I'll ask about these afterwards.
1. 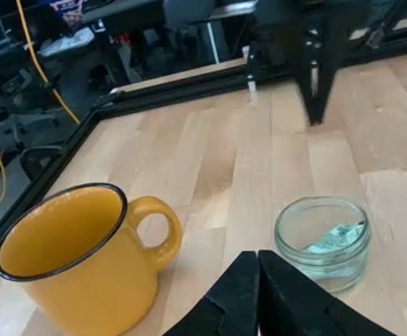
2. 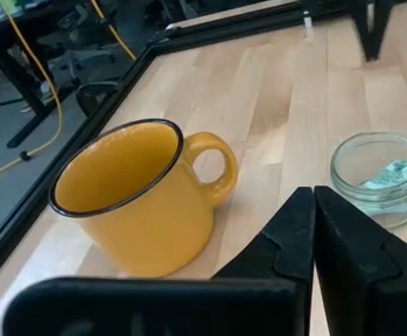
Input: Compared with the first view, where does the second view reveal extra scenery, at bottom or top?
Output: bottom
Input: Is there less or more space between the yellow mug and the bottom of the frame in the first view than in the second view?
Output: less
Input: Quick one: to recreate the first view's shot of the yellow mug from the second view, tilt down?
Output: no
